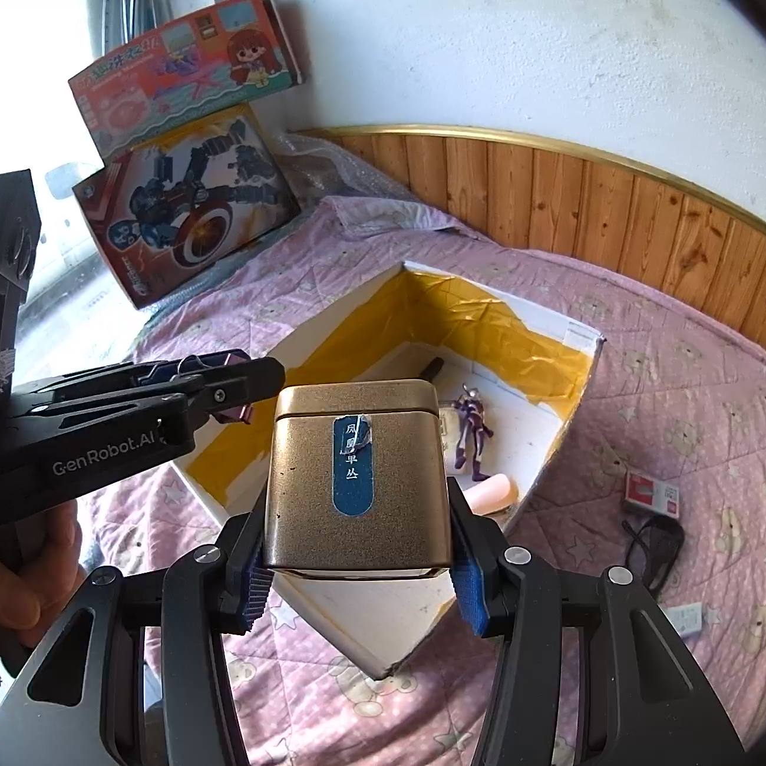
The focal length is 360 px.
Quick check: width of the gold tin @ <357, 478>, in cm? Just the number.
4.4
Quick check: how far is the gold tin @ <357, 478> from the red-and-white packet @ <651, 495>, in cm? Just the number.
33.0
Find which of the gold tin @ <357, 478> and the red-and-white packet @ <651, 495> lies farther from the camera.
red-and-white packet
